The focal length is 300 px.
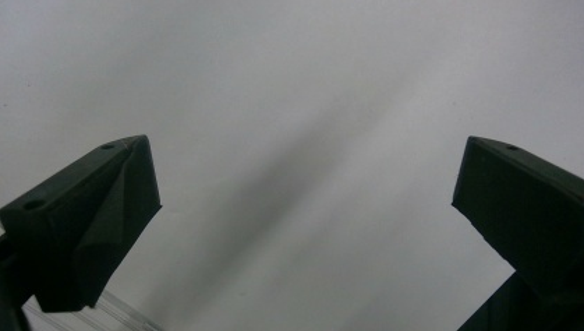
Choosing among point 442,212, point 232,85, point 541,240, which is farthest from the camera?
point 442,212

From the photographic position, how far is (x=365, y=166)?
0.157 metres

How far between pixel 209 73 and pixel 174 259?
0.093 metres

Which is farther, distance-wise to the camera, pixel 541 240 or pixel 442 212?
pixel 442 212

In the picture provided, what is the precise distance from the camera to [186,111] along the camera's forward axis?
0.468 feet

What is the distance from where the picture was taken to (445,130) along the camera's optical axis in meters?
0.159

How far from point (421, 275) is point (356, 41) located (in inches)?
5.17

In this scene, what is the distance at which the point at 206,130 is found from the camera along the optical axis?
0.145 m

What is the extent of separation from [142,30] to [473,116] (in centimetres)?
16.9

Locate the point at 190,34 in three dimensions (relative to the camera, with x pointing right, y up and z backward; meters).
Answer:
(-0.047, 0.060, -0.138)

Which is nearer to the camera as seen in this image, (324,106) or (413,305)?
(324,106)

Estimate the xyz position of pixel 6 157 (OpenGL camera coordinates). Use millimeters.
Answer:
(-130, 4, -137)

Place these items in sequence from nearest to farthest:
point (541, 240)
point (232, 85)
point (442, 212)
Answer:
point (541, 240) → point (232, 85) → point (442, 212)

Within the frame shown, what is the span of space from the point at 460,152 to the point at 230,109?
12.3cm

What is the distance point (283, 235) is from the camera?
157mm

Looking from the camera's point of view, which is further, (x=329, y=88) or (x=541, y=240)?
(x=329, y=88)

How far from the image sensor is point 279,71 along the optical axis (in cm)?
14.5

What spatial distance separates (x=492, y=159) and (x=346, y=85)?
0.086 metres

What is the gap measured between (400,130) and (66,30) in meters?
0.163

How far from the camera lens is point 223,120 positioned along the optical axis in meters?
0.145

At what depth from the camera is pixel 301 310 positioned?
0.539 ft

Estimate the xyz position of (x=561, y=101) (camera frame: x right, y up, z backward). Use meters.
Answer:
(0.147, 0.035, -0.164)

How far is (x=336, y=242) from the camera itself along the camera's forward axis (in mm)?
161
